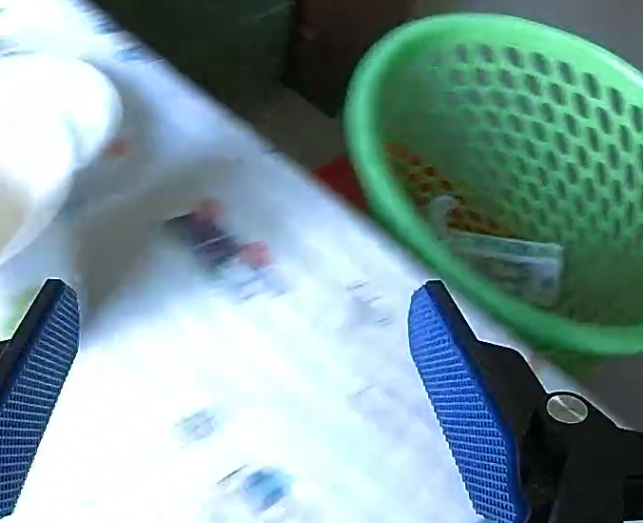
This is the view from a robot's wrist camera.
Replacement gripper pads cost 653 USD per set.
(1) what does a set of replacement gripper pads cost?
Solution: A set costs 653 USD.
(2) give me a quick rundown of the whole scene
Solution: A gripper with blue ribbed pads is open over a white surface with blurry printed patches. A white container sits at the left, and a green perforated basket is at the upper right with a pale packet inside. The background behind the table edge is dark.
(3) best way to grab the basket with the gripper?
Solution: Pinch the rim and lift slowly.
(4) How far into the scene is the point at column 438, row 369, counting from the camera (cm)? Format: JSON
Solution: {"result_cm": 10.8}
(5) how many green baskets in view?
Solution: There is one green basket.
